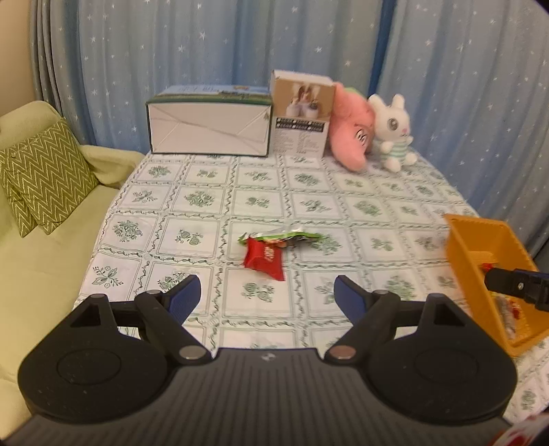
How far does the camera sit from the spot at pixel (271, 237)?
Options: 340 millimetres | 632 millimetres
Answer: 340 millimetres
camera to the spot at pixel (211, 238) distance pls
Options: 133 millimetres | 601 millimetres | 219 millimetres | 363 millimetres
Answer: 363 millimetres
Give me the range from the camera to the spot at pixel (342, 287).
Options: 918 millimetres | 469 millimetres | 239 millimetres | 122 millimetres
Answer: 122 millimetres
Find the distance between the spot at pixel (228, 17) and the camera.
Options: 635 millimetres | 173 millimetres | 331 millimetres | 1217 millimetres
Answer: 635 millimetres
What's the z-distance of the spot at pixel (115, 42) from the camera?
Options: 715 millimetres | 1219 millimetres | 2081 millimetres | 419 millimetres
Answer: 715 millimetres
